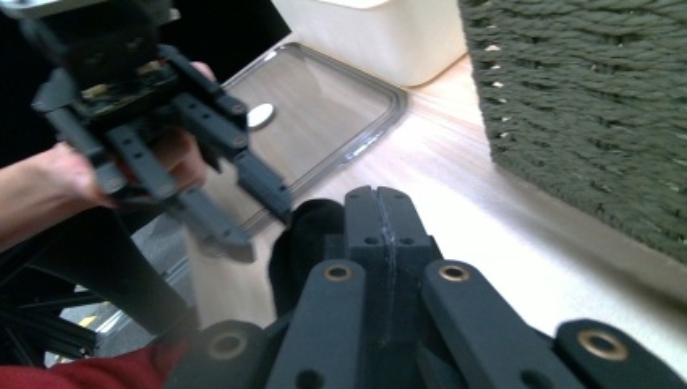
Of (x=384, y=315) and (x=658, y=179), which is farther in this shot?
(x=658, y=179)

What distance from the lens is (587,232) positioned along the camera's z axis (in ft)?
0.506

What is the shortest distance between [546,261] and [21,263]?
0.464 meters

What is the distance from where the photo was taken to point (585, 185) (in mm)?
149

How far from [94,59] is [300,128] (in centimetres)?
18.1

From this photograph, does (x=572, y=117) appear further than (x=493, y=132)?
No

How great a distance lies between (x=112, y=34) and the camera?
16.1cm

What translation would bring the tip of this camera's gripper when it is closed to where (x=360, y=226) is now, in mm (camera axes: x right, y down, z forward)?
(-4, 2, -21)

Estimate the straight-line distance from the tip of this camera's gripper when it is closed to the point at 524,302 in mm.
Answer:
87

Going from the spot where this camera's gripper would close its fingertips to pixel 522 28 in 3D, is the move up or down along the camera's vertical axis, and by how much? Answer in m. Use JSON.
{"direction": "up", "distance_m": 0.065}

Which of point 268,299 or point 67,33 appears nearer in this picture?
point 67,33

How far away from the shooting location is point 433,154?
229 mm

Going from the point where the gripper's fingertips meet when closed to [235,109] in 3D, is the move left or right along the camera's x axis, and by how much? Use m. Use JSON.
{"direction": "left", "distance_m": 0.067}

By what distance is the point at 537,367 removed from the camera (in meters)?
0.048

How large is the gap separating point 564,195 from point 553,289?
0.046 m

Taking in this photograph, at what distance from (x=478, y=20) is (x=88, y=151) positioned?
180mm

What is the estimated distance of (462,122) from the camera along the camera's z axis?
23.5 centimetres

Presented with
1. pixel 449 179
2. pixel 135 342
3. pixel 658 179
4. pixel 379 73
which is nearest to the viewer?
pixel 658 179

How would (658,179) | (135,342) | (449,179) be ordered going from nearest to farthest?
(658,179) → (449,179) → (135,342)

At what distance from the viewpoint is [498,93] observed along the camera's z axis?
159 mm

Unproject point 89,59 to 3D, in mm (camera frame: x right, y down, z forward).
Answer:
(-118, -62, 163)

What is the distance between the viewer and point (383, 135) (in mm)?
265

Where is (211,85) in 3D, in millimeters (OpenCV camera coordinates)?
(-73, -60, 195)

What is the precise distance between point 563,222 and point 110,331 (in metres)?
1.638

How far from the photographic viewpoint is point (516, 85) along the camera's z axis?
0.147 m

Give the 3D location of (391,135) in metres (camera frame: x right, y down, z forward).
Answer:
(0.036, -0.043, 0.261)
